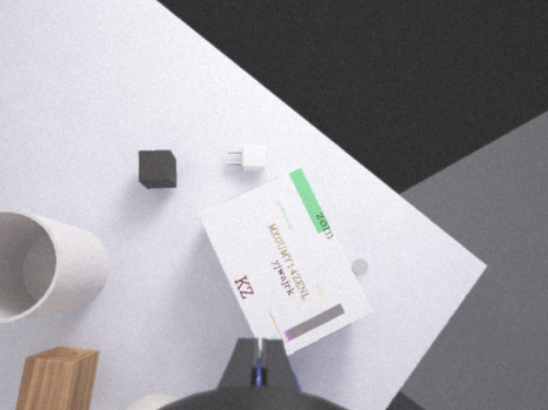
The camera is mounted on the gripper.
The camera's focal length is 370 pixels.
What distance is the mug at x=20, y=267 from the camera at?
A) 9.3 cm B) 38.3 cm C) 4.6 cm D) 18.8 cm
B

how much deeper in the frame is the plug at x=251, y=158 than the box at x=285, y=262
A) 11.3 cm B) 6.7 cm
B

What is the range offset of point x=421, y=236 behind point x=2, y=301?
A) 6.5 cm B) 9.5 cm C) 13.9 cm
B

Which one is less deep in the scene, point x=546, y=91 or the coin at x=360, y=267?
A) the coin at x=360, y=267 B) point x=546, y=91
A

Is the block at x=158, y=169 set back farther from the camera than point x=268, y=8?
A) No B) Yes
A

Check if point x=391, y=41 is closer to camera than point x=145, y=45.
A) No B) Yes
A

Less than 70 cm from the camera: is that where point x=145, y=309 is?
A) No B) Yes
B

